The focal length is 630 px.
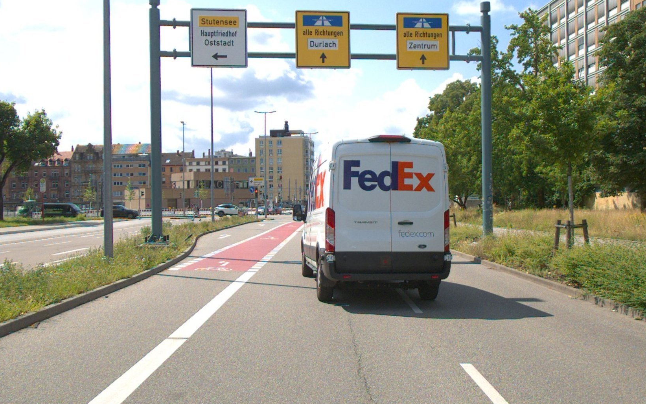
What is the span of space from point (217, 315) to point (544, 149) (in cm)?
865

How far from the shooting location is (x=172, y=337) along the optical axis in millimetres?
7390

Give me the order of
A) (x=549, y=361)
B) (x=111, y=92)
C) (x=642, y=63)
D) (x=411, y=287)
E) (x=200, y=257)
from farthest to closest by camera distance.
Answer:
(x=642, y=63) > (x=200, y=257) > (x=111, y=92) > (x=411, y=287) > (x=549, y=361)

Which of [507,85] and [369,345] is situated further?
[507,85]

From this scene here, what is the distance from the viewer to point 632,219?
27311 millimetres

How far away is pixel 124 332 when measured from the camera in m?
7.70

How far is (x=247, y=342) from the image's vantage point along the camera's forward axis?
7213 millimetres

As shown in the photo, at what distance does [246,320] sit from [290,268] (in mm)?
7260

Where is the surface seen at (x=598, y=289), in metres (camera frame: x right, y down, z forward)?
(4.48, 1.36, 10.18)

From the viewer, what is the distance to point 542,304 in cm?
1006

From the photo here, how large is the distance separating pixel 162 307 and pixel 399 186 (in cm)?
392

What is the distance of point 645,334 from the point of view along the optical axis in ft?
25.0

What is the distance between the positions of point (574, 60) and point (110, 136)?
407 inches

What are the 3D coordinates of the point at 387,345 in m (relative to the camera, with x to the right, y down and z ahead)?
(0.74, 1.55, 7.17)

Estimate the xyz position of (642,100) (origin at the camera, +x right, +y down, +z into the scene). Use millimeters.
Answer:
(16472, -4996, 32311)

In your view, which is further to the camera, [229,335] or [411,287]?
[411,287]

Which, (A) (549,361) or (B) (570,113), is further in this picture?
(B) (570,113)

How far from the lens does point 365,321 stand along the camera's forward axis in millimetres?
8777

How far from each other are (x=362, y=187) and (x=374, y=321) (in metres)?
1.86

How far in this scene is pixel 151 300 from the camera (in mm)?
10217

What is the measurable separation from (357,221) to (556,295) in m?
4.22

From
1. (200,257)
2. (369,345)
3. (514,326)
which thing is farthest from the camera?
(200,257)

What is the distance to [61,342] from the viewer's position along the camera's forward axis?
7019 millimetres
